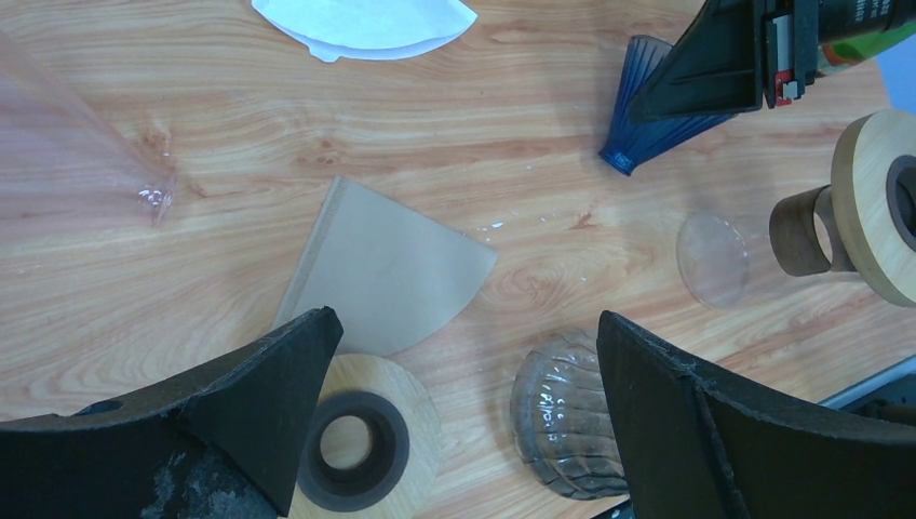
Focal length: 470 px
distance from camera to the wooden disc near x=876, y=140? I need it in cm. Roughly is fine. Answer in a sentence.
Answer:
Along the camera's viewing axis, the wooden disc near x=876, y=140 is 27 cm out.
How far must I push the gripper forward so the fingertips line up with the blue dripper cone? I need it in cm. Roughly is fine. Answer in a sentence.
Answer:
The fingertips would draw level with the blue dripper cone after a forward move of 21 cm.
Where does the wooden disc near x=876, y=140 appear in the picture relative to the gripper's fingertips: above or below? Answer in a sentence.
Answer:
In the picture, the wooden disc near x=876, y=140 is above the gripper's fingertips.
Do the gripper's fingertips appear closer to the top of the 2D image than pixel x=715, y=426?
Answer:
Yes.
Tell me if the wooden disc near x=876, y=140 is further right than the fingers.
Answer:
yes
